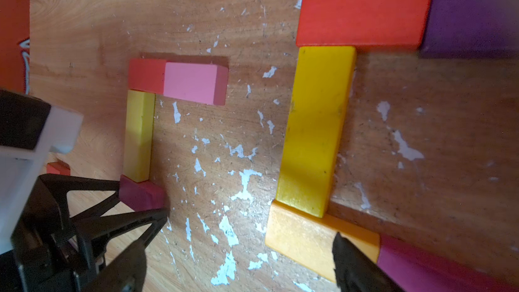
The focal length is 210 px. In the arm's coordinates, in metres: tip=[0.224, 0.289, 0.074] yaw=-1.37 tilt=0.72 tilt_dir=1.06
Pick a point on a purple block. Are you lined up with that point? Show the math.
Purple block: at (471, 15)
Going straight down, the gripper lands at: (281, 215)
Error right in the image ≈ 0.082 m
Error up in the image ≈ 0.094 m
Image right, in the arm's axes = (cos(yaw), sin(yaw)) = (cos(-1.37), sin(-1.37)) = (0.199, -0.980)
Image up, in the arm's axes = (-sin(yaw), cos(yaw)) = (0.980, 0.199)
Move = error right * image right + error up * image up = 0.082 * (0.199, -0.980) + 0.094 * (0.980, 0.199) = (0.108, -0.062) m
Target = tip + move = (0.224, 0.289) + (0.108, -0.062) = (0.332, 0.227) m
Length of the move = sqrt(0.108^2 + (-0.062)^2) = 0.125 m
Lined up (within 0.02 m)? 0.125 >= 0.02, so no
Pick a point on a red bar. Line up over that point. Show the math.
Red bar: at (362, 12)
Going straight down, the gripper lands at: (281, 215)
Error right in the image ≈ 0.043 m
Error up in the image ≈ 0.107 m
Image right, in the arm's axes = (cos(yaw), sin(yaw)) = (cos(-1.37), sin(-1.37)) = (0.199, -0.980)
Image up, in the arm's axes = (-sin(yaw), cos(yaw)) = (0.980, 0.199)
Move = error right * image right + error up * image up = 0.043 * (0.199, -0.980) + 0.107 * (0.980, 0.199) = (0.113, -0.021) m
Target = tip + move = (0.224, 0.289) + (0.113, -0.021) = (0.337, 0.268) m
Length of the move = sqrt(0.113^2 + (-0.021)^2) = 0.115 m
Lined up already (within 0.02 m)? 0.115 >= 0.02, so no
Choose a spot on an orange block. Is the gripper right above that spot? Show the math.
Orange block: at (299, 240)
Going straight down, the gripper lands at: (281, 215)
Error right in the image ≈ 0.012 m
Error up in the image ≈ -0.012 m
Image right, in the arm's axes = (cos(yaw), sin(yaw)) = (cos(-1.37), sin(-1.37)) = (0.199, -0.980)
Image up, in the arm's axes = (-sin(yaw), cos(yaw)) = (0.980, 0.199)
Move = error right * image right + error up * image up = 0.012 * (0.199, -0.980) + (-0.012) * (0.980, 0.199) = (-0.009, -0.014) m
Target = tip + move = (0.224, 0.289) + (-0.009, -0.014) = (0.215, 0.275) m
Length of the move = sqrt((-0.009)^2 + (-0.014)^2) = 0.017 m
Lined up (within 0.02 m)? 0.017 < 0.02, so yes
